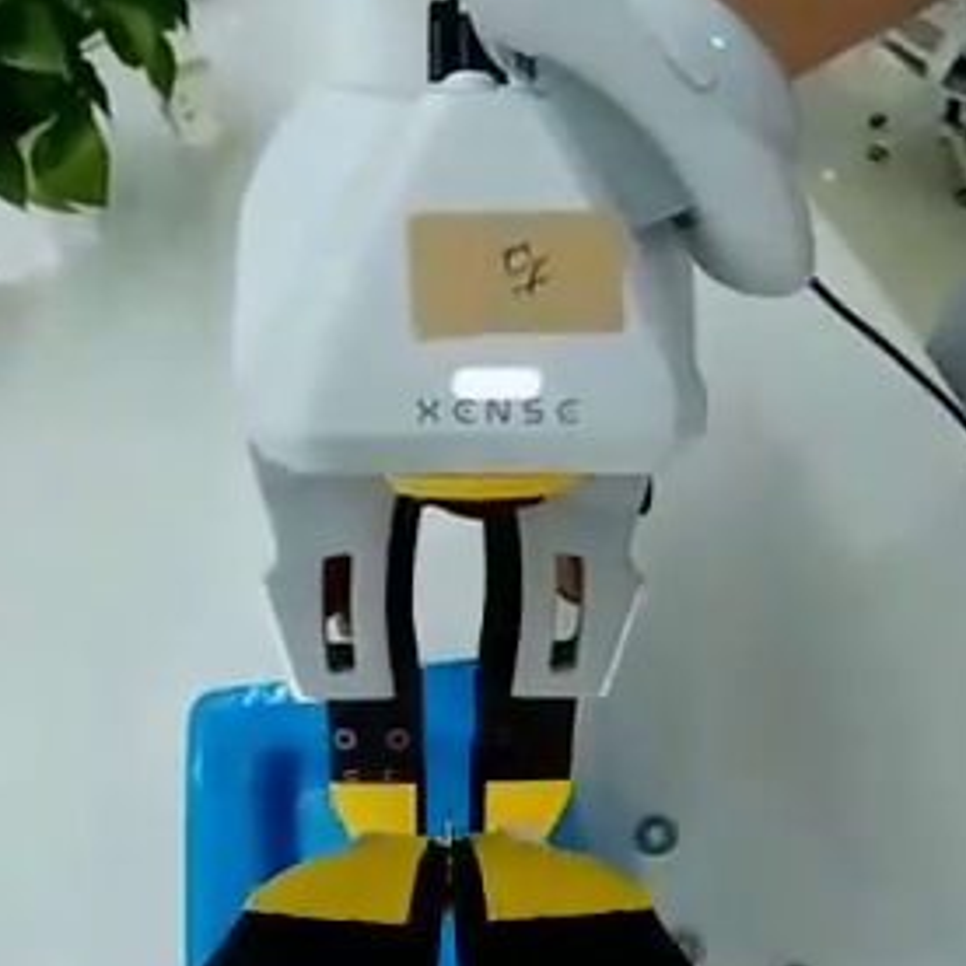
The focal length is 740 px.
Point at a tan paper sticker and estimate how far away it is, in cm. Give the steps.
Location: (491, 271)
Edge pixels: (411, 274), (624, 274)
Size in the image = 624 - 411 = 213 px
Real size: about 2.5 cm
Depth = focal length * real size / size in the image = 740 * 2.5 / 213 = 8.7 cm
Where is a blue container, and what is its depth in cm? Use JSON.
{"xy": [260, 754], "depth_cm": 26.2}
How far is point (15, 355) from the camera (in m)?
0.472
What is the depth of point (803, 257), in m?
0.086
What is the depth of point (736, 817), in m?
0.239
